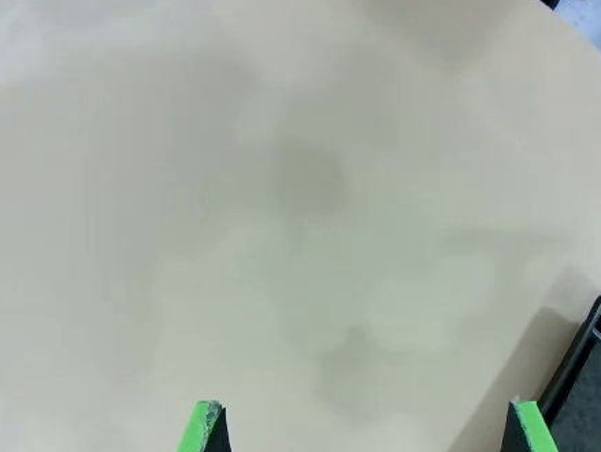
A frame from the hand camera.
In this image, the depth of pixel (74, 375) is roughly 272 millimeters.
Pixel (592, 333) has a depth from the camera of 275 millimeters.
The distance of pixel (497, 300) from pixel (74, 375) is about 269 millimeters.
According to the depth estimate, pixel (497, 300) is 292 millimeters from the camera.
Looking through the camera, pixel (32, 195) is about 297 millimeters away.
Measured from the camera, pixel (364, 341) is 283 millimeters away.
